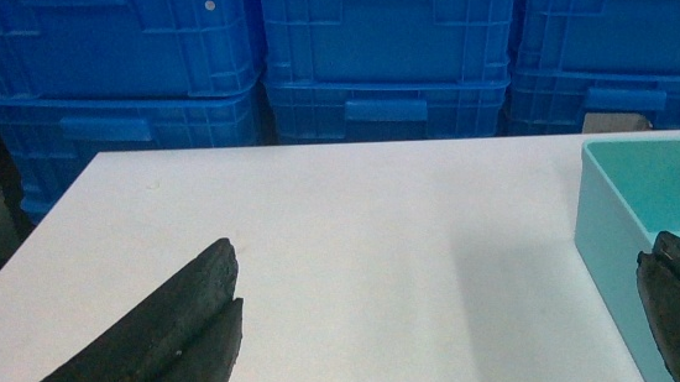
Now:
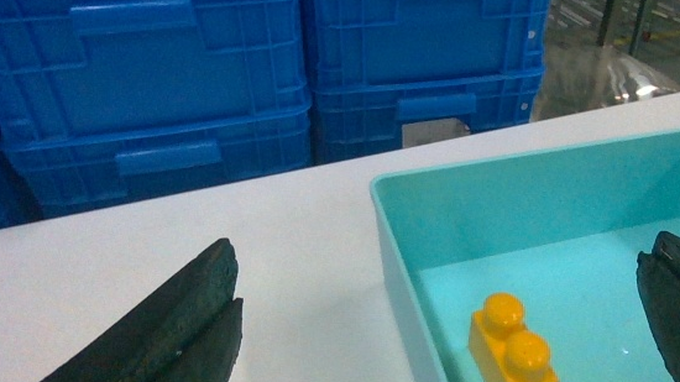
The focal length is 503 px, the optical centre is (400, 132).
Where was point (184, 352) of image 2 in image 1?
on the gripper
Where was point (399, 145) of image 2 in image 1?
[579, 131]
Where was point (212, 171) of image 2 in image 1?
[416, 128]
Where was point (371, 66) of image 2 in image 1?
[569, 53]
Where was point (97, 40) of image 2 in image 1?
[353, 3]
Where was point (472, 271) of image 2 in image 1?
hidden
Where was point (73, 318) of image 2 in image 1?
[325, 220]
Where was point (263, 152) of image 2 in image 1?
[462, 119]
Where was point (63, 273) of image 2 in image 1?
[312, 187]
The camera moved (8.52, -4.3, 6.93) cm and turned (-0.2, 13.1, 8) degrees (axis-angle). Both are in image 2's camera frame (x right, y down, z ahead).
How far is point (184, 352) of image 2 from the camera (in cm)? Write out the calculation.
Same point in image 1: it moves with the camera, so can't triangulate
Depth ≈ 8.0 cm
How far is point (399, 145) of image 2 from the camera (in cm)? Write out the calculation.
Same point in image 1: (579, 131)
Lens distortion: small
Without the rotation = (579, 131) rotated by (0.2, -13.1, -8) degrees = (456, 113)
Disparity in x = 456 - 399 = 57 px
Pixels from centre = 456 - 400 = 56 px
Depth = (focal length × move right - pixels from centre × move ahead) / disparity = (503 × 8.52 - 56 × 6.93) / 57 = (4285.56 - 388.08) / 57 = 3897.48 / 57 = 68.4 cm
